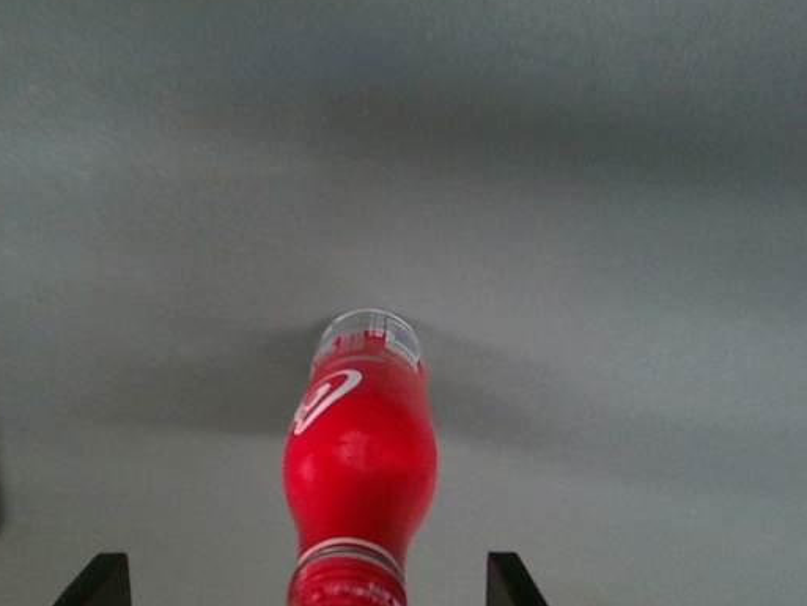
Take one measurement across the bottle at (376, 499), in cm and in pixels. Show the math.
Physical size ≈ 4.1 cm
Edge pixels: (287, 499), (431, 499)
Size in the image = 431 - 287 = 144 px
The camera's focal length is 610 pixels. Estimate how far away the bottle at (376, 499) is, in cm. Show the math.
Depth = focal length · physical size / size in the image = 610 · 4.1 / 144 = 17.4 cm
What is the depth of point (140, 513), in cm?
33.8
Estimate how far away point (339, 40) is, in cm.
25.1
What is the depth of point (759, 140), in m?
0.25
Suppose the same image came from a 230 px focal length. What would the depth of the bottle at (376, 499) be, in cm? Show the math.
Depth = focal length · physical size / size in the image = 230 · 4.1 / 144 = 6.5 cm
